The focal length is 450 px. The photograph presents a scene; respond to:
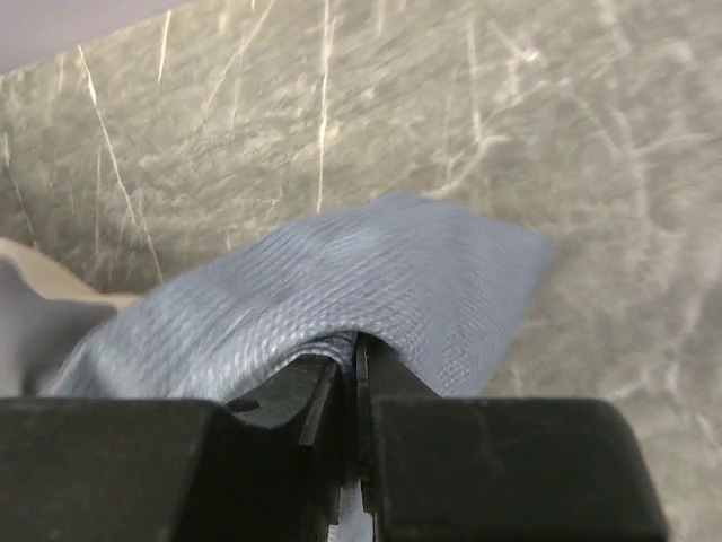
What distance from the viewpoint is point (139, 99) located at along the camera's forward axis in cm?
37.5

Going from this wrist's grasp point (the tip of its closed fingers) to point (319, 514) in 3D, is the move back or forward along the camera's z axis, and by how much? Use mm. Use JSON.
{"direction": "back", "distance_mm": 79}

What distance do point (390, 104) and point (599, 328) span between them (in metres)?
0.215

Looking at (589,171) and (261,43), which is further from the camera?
(261,43)

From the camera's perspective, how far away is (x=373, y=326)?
124 mm

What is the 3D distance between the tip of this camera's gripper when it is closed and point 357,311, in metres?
0.021

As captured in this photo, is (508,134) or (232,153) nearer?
(508,134)

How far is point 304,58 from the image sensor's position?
349 mm

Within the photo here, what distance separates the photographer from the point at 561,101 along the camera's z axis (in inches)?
12.15

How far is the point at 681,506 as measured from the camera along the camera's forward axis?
271 mm

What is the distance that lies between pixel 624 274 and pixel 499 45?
18.5 centimetres

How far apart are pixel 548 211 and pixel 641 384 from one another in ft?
0.414

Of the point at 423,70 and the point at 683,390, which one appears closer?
the point at 683,390

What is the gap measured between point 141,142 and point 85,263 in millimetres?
112

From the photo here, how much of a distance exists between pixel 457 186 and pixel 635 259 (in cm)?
12.7

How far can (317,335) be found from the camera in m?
0.120

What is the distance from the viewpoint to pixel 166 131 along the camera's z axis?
14.45 inches

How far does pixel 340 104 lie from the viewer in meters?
0.340

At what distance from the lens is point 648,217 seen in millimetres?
291

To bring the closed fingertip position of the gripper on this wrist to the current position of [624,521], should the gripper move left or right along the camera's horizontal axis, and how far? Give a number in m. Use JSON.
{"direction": "right", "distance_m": 0.022}

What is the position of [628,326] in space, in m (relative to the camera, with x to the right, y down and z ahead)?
(0.168, 0.038, 0.286)

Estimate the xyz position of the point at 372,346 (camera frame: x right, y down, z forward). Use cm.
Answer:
(0.1, 1.9, 11.2)

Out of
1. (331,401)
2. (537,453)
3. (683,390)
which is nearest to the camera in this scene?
(537,453)

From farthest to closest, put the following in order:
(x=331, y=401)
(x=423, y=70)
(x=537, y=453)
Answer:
(x=423, y=70) → (x=331, y=401) → (x=537, y=453)

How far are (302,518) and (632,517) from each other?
0.050 meters

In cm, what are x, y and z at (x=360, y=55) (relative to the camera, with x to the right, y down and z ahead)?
(-0.8, -16.4, 34.0)

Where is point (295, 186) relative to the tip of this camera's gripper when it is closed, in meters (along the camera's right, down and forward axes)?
(-0.052, -0.081, 0.191)
